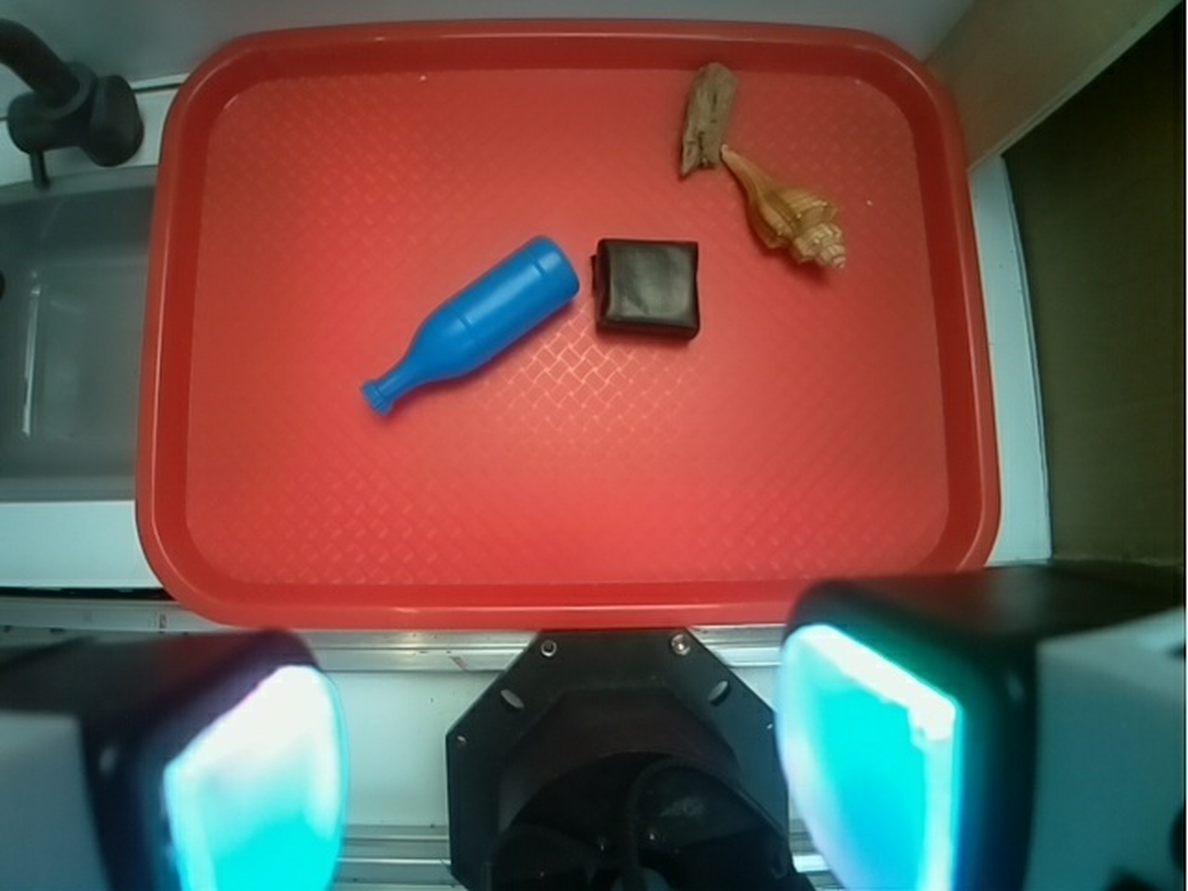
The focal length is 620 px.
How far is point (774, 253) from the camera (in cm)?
31.3
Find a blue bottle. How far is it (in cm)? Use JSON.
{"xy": [529, 286], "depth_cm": 28.7}
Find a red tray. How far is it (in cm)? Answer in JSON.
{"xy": [600, 481], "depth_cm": 30.0}
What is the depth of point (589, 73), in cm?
31.9
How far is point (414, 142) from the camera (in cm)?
31.5
